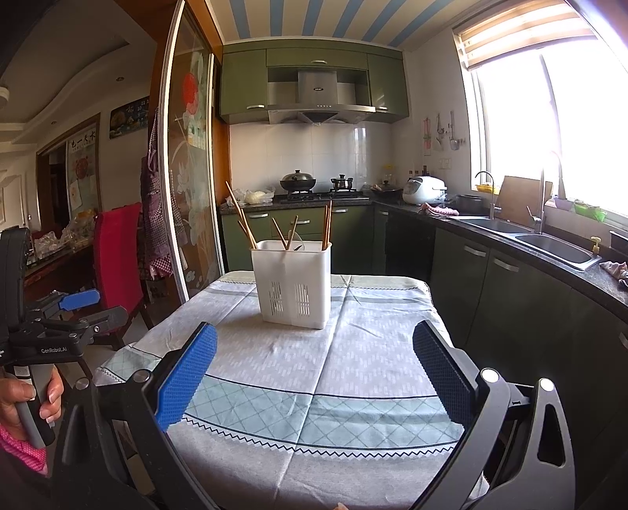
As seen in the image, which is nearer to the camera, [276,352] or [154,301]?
[276,352]

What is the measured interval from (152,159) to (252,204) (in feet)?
3.407

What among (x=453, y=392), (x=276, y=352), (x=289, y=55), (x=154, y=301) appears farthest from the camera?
(x=154, y=301)

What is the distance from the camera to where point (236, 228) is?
6.181 ft

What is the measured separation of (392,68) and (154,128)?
84.52 inches

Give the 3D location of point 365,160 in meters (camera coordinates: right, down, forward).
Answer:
(0.564, -1.044, 2.380)

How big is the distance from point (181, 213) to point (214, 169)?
2.765 feet

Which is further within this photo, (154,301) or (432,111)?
(154,301)

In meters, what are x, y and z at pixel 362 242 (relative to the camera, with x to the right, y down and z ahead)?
(0.437, -0.145, 2.068)

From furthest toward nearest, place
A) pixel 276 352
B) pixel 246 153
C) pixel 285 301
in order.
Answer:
1. pixel 246 153
2. pixel 285 301
3. pixel 276 352

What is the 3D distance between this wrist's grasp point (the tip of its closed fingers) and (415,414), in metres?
0.241

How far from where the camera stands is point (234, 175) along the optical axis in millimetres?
2249

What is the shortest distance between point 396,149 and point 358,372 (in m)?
2.525

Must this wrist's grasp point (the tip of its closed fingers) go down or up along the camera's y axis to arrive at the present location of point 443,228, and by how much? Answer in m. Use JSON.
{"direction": "up", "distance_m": 0.187}

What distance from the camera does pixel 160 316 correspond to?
5.721 feet

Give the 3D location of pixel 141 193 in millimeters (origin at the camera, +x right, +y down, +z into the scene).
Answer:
(-1009, -388, 1129)

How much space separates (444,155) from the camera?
1651 mm

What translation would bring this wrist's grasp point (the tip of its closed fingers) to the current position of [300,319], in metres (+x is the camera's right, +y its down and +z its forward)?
(-0.024, 0.079, 0.326)

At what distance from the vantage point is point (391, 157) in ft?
7.892

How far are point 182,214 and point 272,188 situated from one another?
1153mm

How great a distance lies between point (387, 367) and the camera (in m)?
0.338

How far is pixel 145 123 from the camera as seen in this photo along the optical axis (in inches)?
74.27

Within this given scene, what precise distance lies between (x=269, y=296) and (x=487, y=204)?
1527 mm

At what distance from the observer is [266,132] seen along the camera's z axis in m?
2.164

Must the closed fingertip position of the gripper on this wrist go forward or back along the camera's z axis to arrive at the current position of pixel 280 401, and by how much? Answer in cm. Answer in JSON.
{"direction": "forward", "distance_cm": 16.0}

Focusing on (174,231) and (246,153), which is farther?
(246,153)

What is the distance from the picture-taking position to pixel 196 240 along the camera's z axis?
1.334 meters
